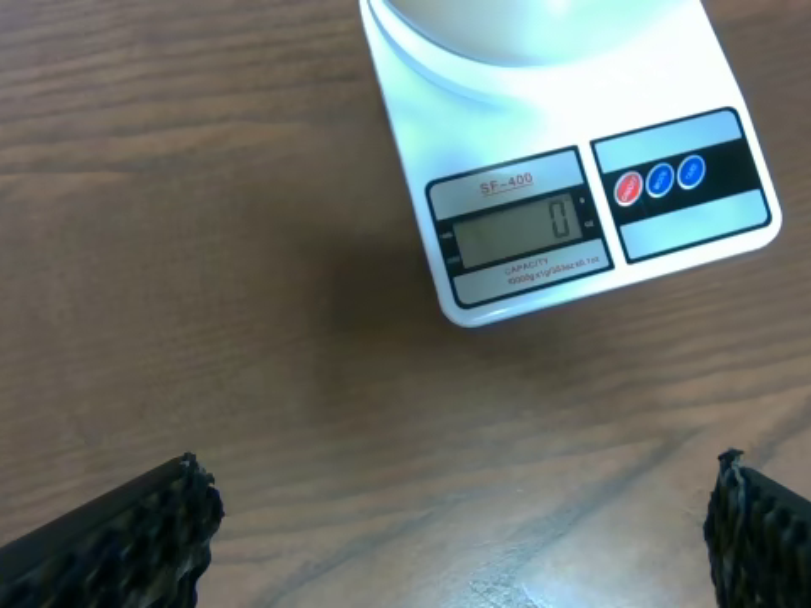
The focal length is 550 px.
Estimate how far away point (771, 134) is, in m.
0.26
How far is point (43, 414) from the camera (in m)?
0.22
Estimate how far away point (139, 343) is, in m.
0.23
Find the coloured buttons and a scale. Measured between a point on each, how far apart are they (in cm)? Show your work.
Coloured buttons: at (659, 178), depth ≈ 23.2 cm
Scale: at (664, 68), depth ≈ 23.9 cm
Offset in the image plane ≈ 5.0 cm
Depth offset = 23.9 - 23.2 = 0.7 cm
Total distance = √(offset in the image plane² + depth offset²) = √(5.0² + 0.7²) = 5.0 cm
